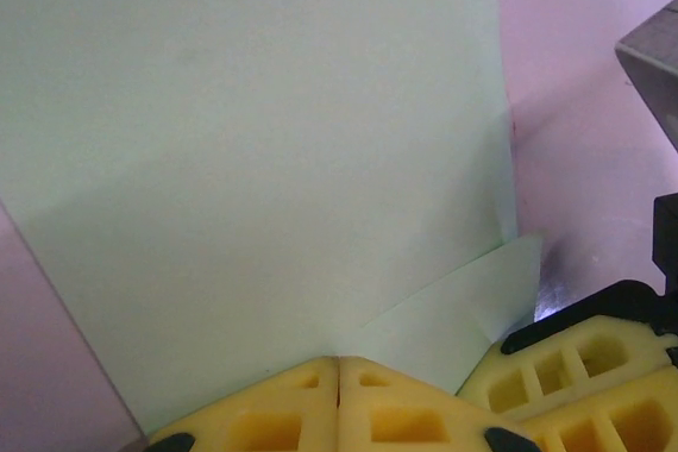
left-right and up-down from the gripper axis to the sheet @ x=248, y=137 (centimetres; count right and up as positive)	-1.5, +4.9
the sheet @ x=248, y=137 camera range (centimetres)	7.6
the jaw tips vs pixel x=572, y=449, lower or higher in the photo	higher
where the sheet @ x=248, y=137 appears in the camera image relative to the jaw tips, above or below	above
